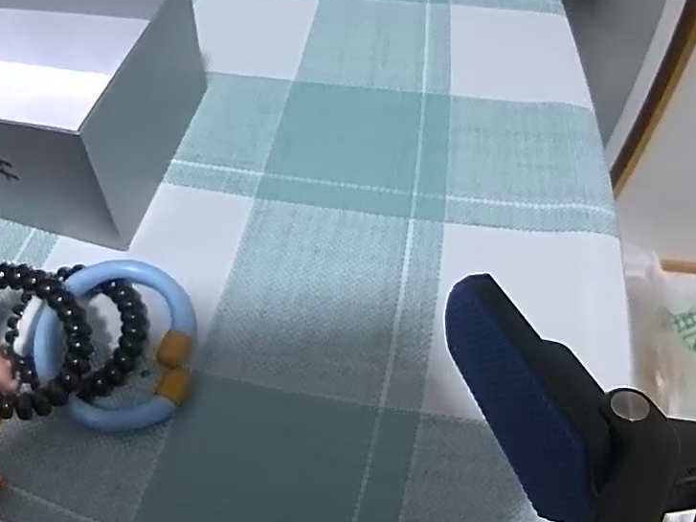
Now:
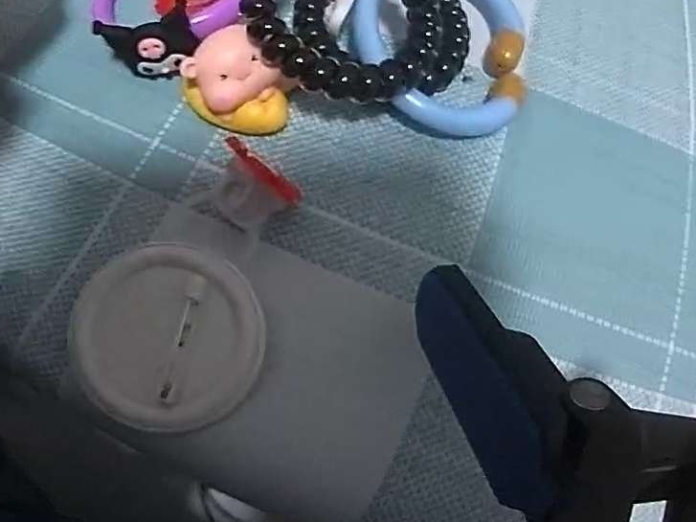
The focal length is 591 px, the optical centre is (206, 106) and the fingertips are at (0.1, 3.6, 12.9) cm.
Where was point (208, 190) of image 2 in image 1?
out of view
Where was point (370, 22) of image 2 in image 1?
[45, 345]
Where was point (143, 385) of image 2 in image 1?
out of view
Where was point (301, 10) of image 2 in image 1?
[9, 328]
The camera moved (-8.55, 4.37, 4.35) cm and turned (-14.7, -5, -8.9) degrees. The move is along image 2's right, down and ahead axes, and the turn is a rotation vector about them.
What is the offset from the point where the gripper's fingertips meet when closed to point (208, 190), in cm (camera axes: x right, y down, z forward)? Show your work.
Same point in image 1: out of view, so can't triangulate
Depth by eye ≈ 14.2 cm
Right of the camera = (x - centre x) · depth / focal length = (208 - 206) · 14.2 / 591 = 0.0 cm
Down from the camera = (y - centre y) · depth / focal length = (190 - 106) · 14.2 / 591 = 2.0 cm
Offset = (right, down, depth) - fingertips = (0.0, 2.0, 14.2) - (0.1, 3.6, 12.9) = (-0.1, -1.6, 1.3) cm
If I closed now, would that point be between the fingertips? no
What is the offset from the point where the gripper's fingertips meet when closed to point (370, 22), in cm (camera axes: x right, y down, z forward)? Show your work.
Same point in image 1: (45, 345)
Lens distortion: too large to triangulate
Depth by eye ≈ 14.4 cm
Right of the camera = (x - centre x) · depth / focal length = (370 - 206) · 14.4 / 591 = 4.0 cm
Down from the camera = (y - centre y) · depth / focal length = (22 - 106) · 14.4 / 591 = -2.0 cm
Offset = (right, down, depth) - fingertips = (4.0, -2.0, 14.4) - (0.1, 3.6, 12.9) = (3.9, -5.6, 1.5) cm
If I closed now, would that point be between the fingertips? no
